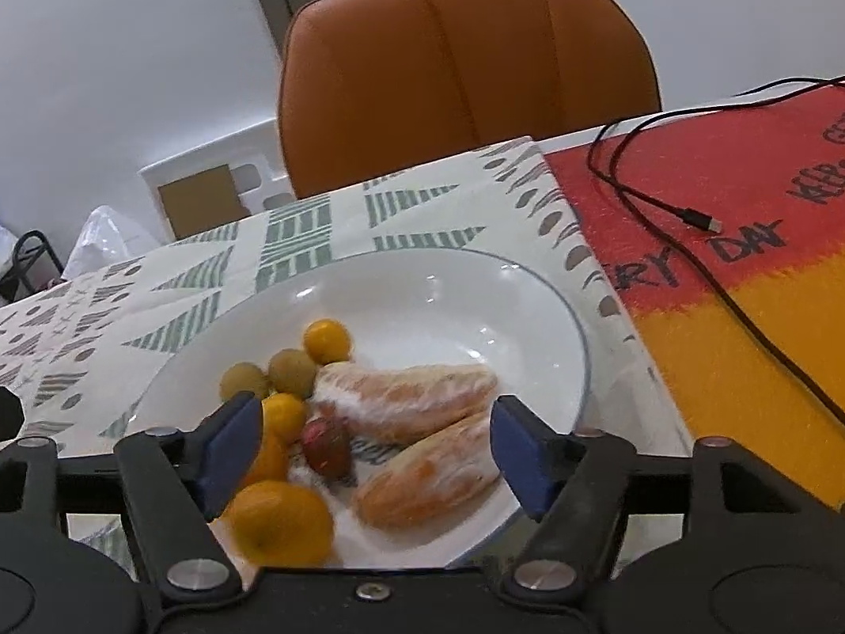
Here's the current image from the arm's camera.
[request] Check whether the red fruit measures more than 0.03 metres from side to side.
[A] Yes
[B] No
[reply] B
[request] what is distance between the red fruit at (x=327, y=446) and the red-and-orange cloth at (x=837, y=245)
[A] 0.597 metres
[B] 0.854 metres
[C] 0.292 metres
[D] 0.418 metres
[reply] C
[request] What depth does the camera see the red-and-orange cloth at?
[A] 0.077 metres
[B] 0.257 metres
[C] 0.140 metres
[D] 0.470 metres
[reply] B
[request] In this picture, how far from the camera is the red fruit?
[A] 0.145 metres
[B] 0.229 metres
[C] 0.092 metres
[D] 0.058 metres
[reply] B
